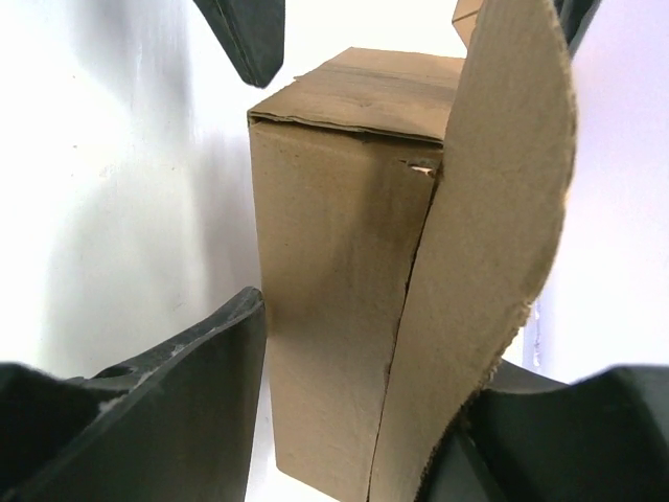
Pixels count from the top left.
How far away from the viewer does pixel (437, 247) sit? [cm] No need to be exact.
8
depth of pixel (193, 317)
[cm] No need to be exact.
20
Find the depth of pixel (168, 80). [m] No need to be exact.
0.19
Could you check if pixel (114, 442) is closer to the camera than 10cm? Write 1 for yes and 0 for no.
1
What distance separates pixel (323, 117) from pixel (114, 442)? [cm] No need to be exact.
7
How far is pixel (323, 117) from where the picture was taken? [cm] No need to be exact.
10
